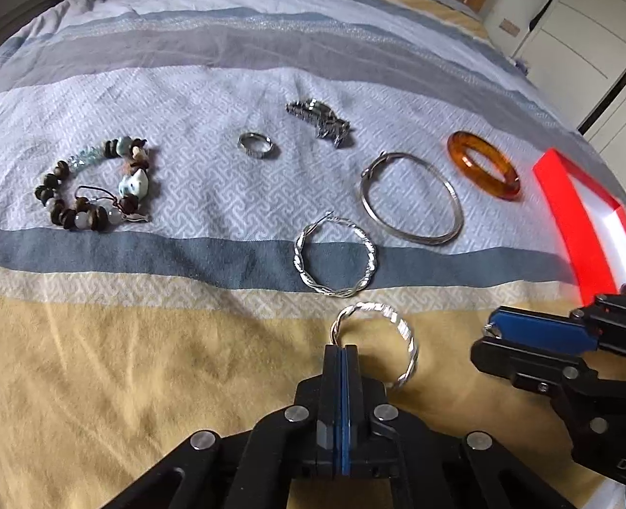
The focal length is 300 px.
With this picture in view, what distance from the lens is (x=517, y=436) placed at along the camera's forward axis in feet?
0.335

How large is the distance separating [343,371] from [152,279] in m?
0.083

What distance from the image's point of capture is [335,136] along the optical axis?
7.37 inches

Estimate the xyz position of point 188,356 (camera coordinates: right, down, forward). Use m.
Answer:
(-0.045, 0.035, 0.096)

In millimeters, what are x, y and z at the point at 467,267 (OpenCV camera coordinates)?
(87, 6, 154)

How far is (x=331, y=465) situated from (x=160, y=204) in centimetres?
13.0

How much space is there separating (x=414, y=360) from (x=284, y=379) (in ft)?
0.192

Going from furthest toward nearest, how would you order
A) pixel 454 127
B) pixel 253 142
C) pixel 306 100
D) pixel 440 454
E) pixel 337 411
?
pixel 454 127
pixel 306 100
pixel 253 142
pixel 337 411
pixel 440 454

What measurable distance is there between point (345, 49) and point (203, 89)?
0.197 m

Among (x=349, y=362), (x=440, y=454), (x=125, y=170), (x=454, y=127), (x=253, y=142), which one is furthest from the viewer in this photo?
(x=454, y=127)

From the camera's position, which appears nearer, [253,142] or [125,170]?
[125,170]

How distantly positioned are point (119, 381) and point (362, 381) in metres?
0.088

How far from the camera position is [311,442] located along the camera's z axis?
7.0 cm

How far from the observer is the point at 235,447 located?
68mm

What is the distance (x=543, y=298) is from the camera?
0.499 ft

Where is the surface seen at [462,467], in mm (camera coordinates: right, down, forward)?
(37, 54, 55)

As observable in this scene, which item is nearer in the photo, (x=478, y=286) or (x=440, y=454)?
(x=440, y=454)

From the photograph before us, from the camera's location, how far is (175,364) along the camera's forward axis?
9.3 cm

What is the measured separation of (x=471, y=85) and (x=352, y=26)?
0.205m

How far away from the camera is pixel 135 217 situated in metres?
0.124

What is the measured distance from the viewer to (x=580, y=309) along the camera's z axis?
10.4 centimetres

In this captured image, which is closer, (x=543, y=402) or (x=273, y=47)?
(x=543, y=402)

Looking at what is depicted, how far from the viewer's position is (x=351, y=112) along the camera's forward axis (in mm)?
210
